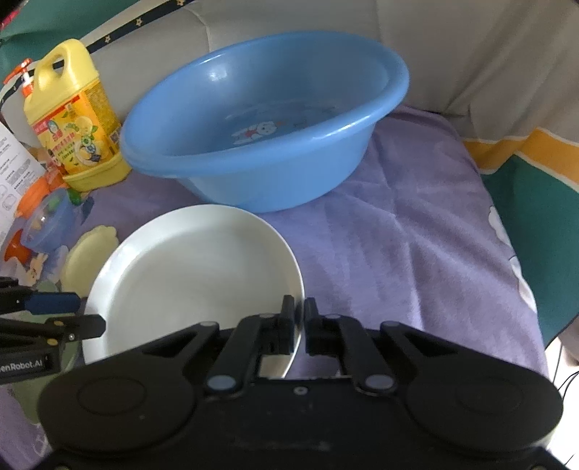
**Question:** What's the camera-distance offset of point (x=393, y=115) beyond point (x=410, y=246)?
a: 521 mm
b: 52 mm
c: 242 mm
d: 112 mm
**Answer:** d: 112 mm

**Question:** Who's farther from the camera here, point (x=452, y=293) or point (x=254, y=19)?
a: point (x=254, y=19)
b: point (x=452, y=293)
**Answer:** a: point (x=254, y=19)

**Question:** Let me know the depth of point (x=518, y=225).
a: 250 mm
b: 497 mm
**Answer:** a: 250 mm

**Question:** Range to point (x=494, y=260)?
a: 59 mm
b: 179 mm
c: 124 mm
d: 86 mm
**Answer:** b: 179 mm

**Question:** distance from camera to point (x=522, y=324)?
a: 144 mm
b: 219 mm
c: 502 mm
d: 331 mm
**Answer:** a: 144 mm

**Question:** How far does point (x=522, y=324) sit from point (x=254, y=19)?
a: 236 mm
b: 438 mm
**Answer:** b: 438 mm

